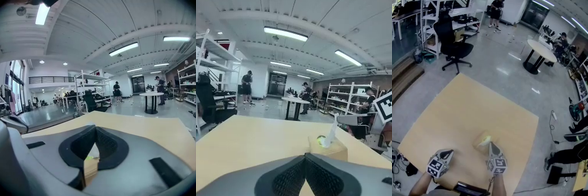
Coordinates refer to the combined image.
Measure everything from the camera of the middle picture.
(1) how far away is pixel x=299, y=63 from the camera in this shot
[a] 61.1 feet
[b] 32.4 feet
[c] 17.2 feet
[d] 115.1 feet
Solution: c
(2) In terms of depth, which comes first from the camera: pixel x=323, y=51 or pixel x=303, y=63?
[a] pixel x=303, y=63
[b] pixel x=323, y=51
Solution: b
(3) Out of pixel x=291, y=91 and pixel x=288, y=134, which one is the farther away?
[a] pixel x=291, y=91
[b] pixel x=288, y=134
Solution: a
(4) Pixel x=298, y=82 or pixel x=252, y=139, farther from camera?
[a] pixel x=252, y=139
[b] pixel x=298, y=82
Solution: b
